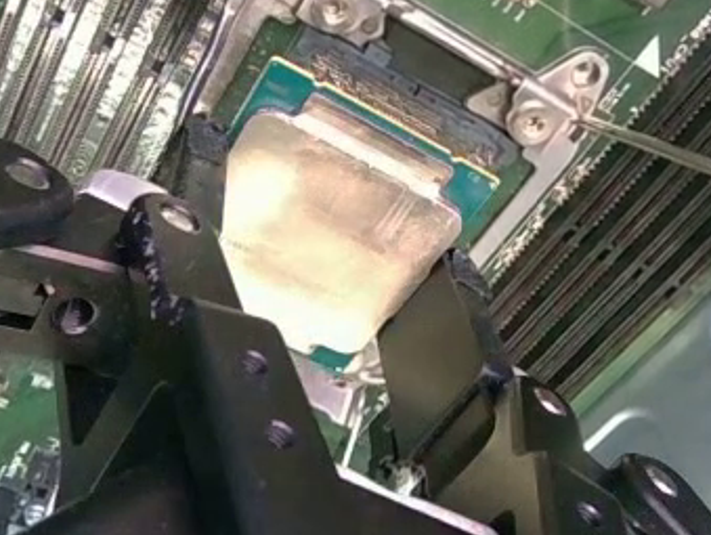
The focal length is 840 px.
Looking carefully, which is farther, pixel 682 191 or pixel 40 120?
pixel 682 191

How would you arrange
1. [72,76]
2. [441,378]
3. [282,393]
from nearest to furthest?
1. [282,393]
2. [441,378]
3. [72,76]

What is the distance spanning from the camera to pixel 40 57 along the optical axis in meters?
0.16

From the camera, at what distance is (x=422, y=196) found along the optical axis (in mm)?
142

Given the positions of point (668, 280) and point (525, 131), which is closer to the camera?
point (525, 131)

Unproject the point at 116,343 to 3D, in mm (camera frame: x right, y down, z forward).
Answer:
(-31, 10, 105)

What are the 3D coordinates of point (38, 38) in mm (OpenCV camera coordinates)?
(-61, -44, 155)

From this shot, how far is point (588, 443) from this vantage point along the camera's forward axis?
0.725 ft

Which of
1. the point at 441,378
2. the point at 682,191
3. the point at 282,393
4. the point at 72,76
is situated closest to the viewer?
the point at 282,393

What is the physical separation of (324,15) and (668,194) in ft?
0.28

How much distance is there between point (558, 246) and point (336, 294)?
0.205 feet

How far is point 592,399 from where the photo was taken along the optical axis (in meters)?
0.22

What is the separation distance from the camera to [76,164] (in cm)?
17.1

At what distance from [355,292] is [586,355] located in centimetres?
8.2

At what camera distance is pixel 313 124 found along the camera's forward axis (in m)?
0.14

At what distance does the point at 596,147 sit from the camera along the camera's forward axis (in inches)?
7.11

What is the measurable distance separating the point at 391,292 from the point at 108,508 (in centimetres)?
9.1

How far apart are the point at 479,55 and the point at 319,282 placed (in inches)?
2.04

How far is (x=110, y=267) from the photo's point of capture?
0.342 ft

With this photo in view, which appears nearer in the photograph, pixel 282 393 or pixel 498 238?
pixel 282 393

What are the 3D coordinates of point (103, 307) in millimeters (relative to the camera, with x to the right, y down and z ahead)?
(-32, 5, 103)

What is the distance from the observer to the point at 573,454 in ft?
0.38
